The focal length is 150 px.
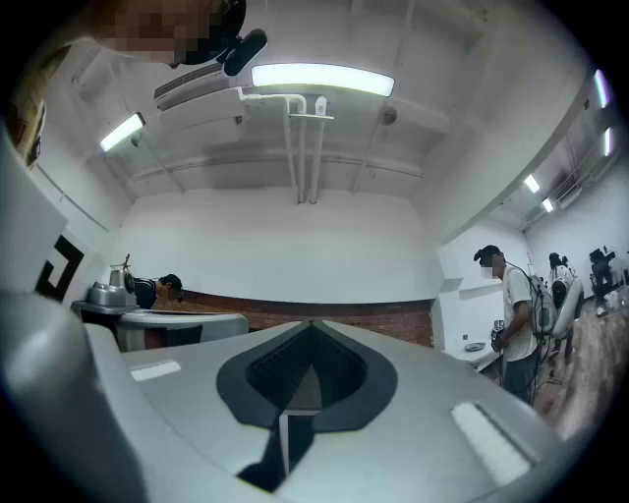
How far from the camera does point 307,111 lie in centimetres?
124.3

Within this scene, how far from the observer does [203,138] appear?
132.9 cm

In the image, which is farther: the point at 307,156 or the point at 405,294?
the point at 307,156

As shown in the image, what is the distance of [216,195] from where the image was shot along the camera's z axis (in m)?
2.119

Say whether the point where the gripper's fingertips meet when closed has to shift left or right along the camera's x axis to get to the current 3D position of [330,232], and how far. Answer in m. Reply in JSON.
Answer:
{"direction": "right", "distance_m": 0.215}

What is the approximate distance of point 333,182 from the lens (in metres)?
2.170

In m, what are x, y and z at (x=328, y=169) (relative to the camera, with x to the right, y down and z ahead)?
(0.198, -1.140, 1.968)

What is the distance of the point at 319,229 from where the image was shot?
195.0 cm

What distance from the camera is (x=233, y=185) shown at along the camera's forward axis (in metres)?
2.174

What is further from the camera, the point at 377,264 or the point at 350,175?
the point at 350,175

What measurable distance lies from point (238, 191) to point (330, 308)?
2.242m

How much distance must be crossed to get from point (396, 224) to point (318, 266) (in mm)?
1384

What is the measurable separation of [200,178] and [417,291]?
3.685 m

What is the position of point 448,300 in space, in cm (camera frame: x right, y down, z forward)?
(179.8, 68.6, 153.9)

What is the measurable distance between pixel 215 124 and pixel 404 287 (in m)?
3.012

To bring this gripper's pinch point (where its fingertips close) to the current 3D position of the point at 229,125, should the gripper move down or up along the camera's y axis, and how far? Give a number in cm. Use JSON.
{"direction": "up", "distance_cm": 145.5}

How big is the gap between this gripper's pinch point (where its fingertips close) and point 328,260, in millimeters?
1676

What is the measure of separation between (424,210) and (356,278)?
1621mm

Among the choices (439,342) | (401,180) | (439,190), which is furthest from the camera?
(401,180)

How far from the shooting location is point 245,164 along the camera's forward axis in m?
1.859

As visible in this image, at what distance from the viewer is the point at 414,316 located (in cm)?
163.3

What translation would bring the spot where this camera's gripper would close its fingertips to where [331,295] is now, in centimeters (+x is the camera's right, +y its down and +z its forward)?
(19.3, 45.9, 149.4)

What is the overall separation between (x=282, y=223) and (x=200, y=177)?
1.709 meters

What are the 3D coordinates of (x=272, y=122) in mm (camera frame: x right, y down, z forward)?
(-519, -1563, 1463)

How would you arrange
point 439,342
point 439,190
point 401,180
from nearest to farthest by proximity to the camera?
point 439,342 → point 439,190 → point 401,180

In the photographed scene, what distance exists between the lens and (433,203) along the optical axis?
180.4 cm

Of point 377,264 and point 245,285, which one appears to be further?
point 377,264
